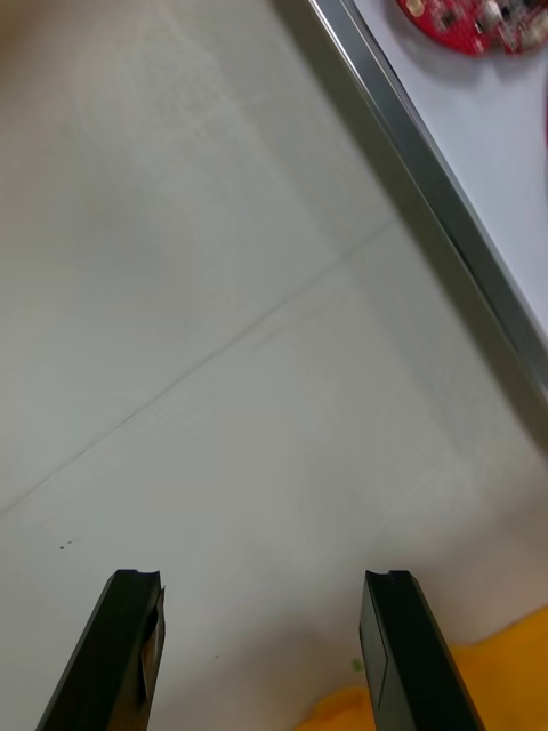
measured depth of the spot at 48,85 ... 214 millimetres
the spot at 289,382 depth estimate ... 229 millimetres
range the spot at 192,404 to the spot at 48,85 ... 170 millimetres
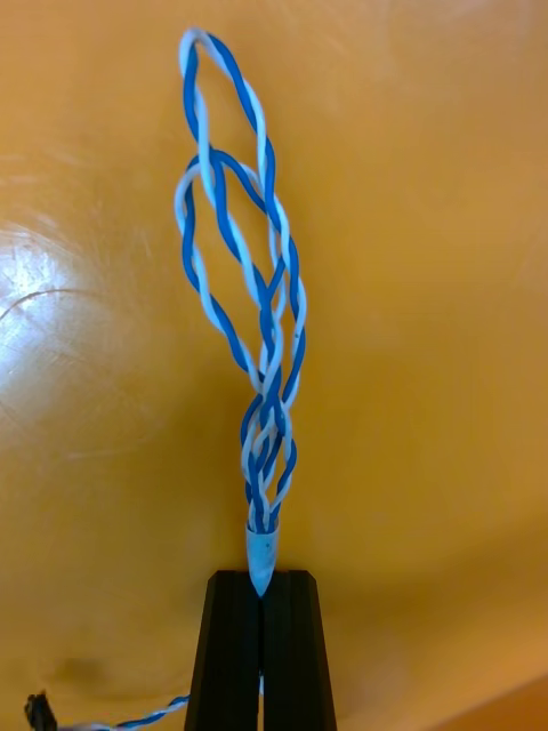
measured depth of the spot at 41,59 ... 60 millimetres
the spot at 235,351 depth estimate ... 77 millimetres
range the spot at 41,59 to the spot at 199,158 ... 24 millimetres
